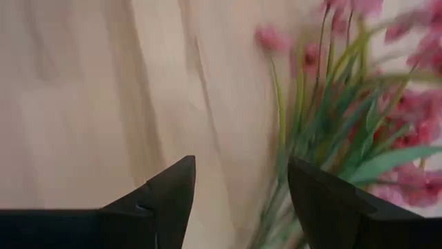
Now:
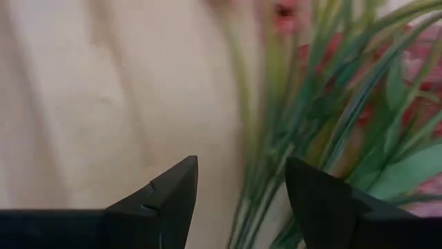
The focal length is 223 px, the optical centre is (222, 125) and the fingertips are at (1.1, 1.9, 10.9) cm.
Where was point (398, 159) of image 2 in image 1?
[369, 159]
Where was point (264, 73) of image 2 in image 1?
[293, 101]
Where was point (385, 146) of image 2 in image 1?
[362, 151]
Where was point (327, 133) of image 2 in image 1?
[328, 142]
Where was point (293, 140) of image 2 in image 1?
[308, 143]
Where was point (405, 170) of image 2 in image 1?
[373, 166]
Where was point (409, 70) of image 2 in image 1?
[381, 107]
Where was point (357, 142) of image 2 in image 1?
[345, 148]
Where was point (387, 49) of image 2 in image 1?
[369, 94]
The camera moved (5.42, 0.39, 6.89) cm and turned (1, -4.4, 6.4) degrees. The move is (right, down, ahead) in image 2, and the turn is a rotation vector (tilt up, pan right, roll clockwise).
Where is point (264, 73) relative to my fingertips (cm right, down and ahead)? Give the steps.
In image 1: (293, 101)
Lens distortion: small
Corrected for the turn = (293, 101) rotated by (-1, 4.4, -6.4) degrees = (309, 95)
Parallax in x = 309 - 264 = 45 px
Pixels from centre = 309 - 222 = 87 px
Depth = (focal length × move right - pixels from centre × move ahead) / parallax = (223 × 5.42 - 87 × 6.89) / 45 = (1208.66 - 599.43) / 45 = 609.23 / 45 = 13.5 cm
Right of the camera = (x - centre x) × depth / focal length = (264 - 222) × 13.5 / 223 = 2.5 cm
Down from the camera = (y - centre y) × depth / focal length = (73 - 125) × 13.5 / 223 = -3.1 cm
Offset = (right, down, depth) - fingertips = (2.5, -3.1, 13.5) - (1.1, 1.9, 10.9) = (1.4, -5.0, 2.6) cm
If I closed now, would that point be between the fingertips? no
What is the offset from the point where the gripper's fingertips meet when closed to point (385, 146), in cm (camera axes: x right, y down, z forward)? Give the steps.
In image 1: (362, 151)
Lens distortion: small
Corrected for the turn = (362, 151) rotated by (-1, 4.4, -6.4) degrees = (390, 139)
Parallax in y = 139 - 146 = -7 px, too small to triangulate
Depth ≈ 11.3 cm
Right of the camera = (x - centre x) × depth / focal length = (385 - 222) × 11.3 / 223 = 8.3 cm
Down from the camera = (y - centre y) × depth / focal length = (146 - 125) × 11.3 / 223 = 1.1 cm
Offset = (right, down, depth) - fingertips = (8.3, 1.1, 11.3) - (1.1, 1.9, 10.9) = (7.2, -0.8, 0.4) cm
If I closed now, would that point be between the fingertips? no
